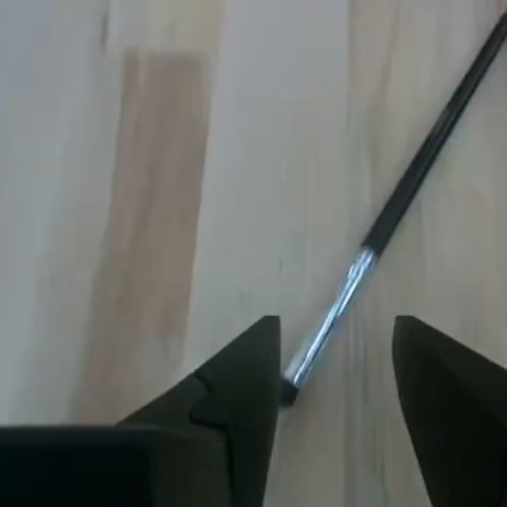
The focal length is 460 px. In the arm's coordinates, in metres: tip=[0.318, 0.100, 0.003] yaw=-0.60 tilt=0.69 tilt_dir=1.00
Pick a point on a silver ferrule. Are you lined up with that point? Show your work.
Silver ferrule: at (337, 307)
Spot straight below the gripper: (342, 347)
Offset right in the picture ~ -0.002 m
Offset up in the picture ~ 0.011 m
Picture right, in the arm's axes = (cos(yaw), sin(yaw)) = (cos(-0.60), sin(-0.60)) = (0.825, -0.565)
Picture up, in the arm's axes = (-sin(yaw), cos(yaw)) = (0.565, 0.825)
Move = offset right * picture right + offset up * picture up = -0.002 * (0.825, -0.565) + 0.011 * (0.565, 0.825) = (0.005, 0.010) m
Target = tip + move = (0.318, 0.100) + (0.005, 0.010) = (0.323, 0.110) m
Length of the move = sqrt(0.005**2 + 0.010**2) = 0.011 m
Lined up (within 0.02 m)? 0.011 < 0.02, so yes
